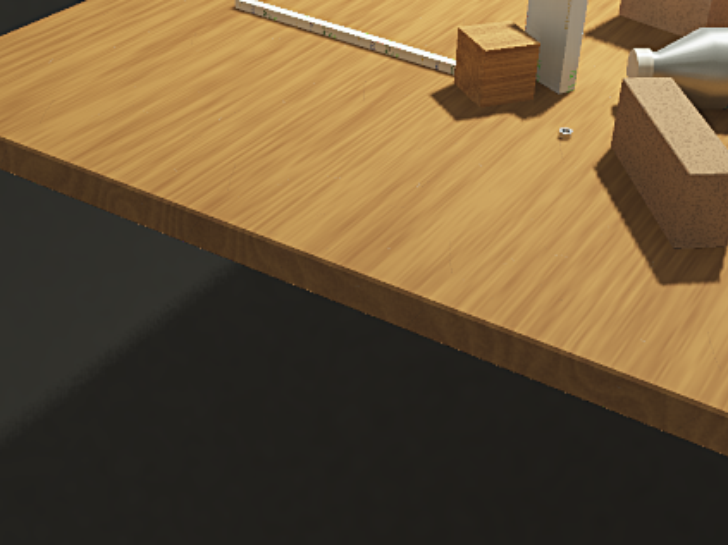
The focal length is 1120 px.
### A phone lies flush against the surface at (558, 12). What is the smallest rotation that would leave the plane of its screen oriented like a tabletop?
about 90 deg

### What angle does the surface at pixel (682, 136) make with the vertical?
about 90 deg

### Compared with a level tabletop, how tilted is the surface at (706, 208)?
about 90 deg

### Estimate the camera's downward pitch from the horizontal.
about 34 deg

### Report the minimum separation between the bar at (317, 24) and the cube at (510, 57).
about 1.0 cm

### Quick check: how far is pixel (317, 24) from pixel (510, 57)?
about 20.8 cm

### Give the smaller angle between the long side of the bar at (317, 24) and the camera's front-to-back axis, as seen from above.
about 57 deg

